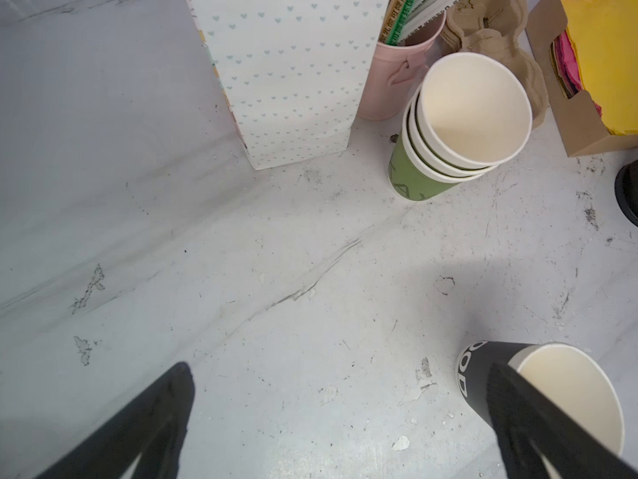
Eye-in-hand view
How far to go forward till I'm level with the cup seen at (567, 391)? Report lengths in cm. 9.7
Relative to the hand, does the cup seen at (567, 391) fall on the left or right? right
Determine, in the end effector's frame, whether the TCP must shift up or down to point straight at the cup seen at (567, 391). down
